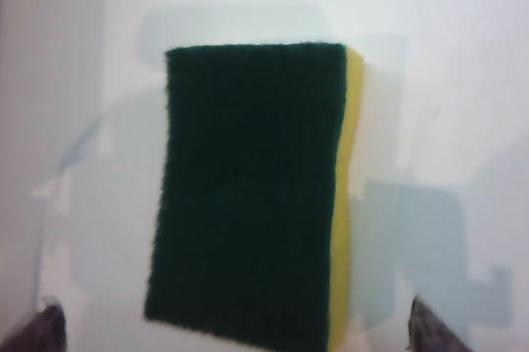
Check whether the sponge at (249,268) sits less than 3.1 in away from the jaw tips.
yes
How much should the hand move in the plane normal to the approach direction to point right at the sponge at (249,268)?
0.1 in left, 1.6 in down
